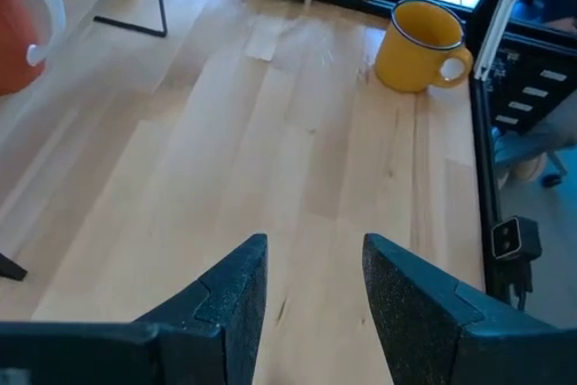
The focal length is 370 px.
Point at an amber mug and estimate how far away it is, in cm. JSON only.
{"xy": [422, 48], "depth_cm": 52.3}
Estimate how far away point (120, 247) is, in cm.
41.0
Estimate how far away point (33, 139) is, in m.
0.464
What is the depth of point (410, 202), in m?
0.490
